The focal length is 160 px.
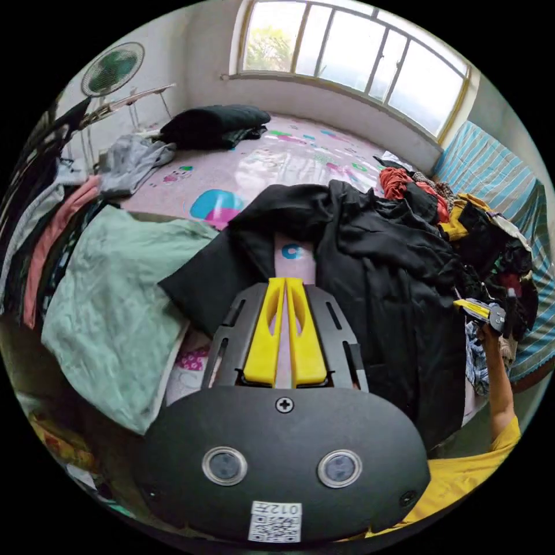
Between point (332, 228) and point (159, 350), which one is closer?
point (159, 350)

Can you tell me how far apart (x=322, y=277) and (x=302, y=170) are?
49.0 cm

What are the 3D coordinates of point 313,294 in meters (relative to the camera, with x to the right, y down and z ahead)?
(0.022, 0.008, 0.103)

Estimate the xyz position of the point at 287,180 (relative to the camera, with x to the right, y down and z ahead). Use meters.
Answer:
(0.027, -0.345, 0.495)

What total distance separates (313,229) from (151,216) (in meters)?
0.392

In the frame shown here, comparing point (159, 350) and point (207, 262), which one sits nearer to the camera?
point (159, 350)

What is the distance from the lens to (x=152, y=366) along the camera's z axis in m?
0.163

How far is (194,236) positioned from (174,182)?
0.349 meters

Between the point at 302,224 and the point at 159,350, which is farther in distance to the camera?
the point at 302,224

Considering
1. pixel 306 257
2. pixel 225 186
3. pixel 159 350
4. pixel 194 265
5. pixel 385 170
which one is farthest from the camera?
pixel 385 170

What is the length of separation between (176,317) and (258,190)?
414mm

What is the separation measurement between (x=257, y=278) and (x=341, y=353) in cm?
24.1

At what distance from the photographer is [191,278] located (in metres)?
0.220

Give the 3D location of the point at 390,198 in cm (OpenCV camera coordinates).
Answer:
(46.4, -34.9, 53.4)

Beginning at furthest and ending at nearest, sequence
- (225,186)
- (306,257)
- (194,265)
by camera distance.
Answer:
(225,186), (306,257), (194,265)

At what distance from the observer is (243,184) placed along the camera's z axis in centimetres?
45.0

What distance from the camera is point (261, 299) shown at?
0.329ft

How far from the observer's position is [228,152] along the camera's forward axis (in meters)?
0.557

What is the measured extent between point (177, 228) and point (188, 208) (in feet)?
0.504

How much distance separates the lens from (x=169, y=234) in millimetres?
251

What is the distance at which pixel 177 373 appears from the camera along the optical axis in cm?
21.2

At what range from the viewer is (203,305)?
22.5cm

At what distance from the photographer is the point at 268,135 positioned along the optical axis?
0.734 m
